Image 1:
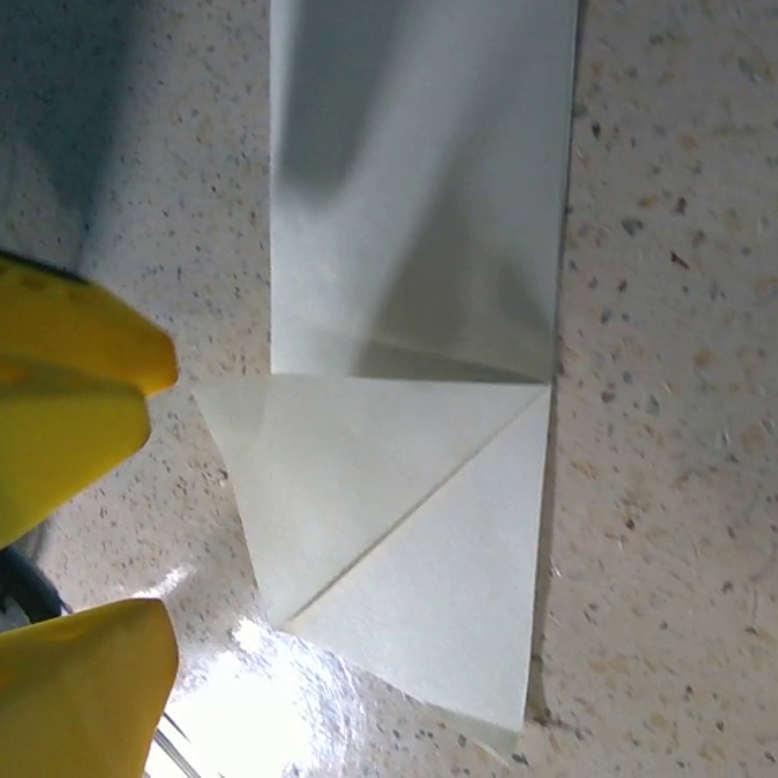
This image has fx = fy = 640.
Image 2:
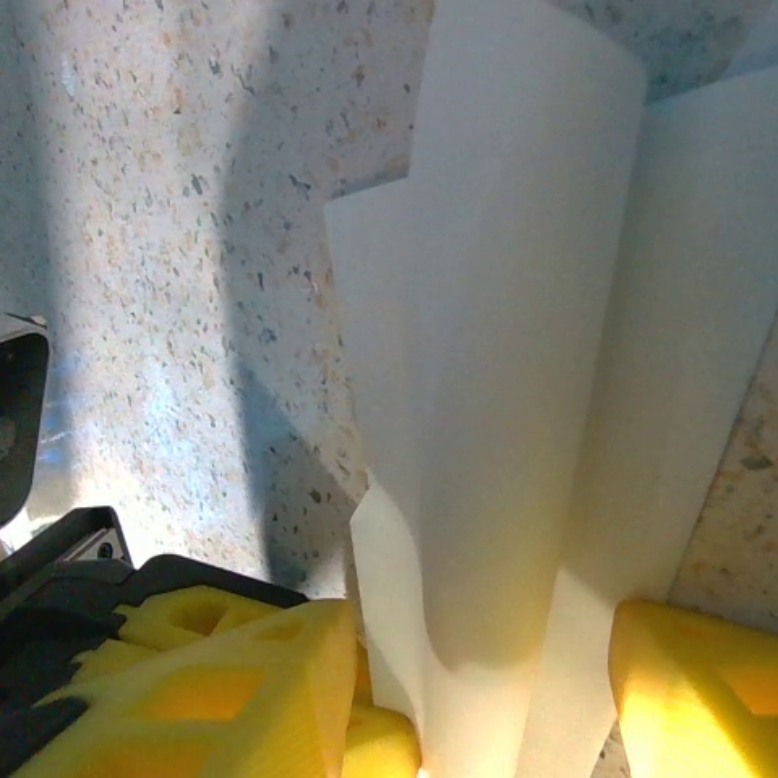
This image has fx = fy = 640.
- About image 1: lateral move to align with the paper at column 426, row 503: Left by 0.015 meters
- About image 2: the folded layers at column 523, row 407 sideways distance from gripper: Right by 0.005 meters
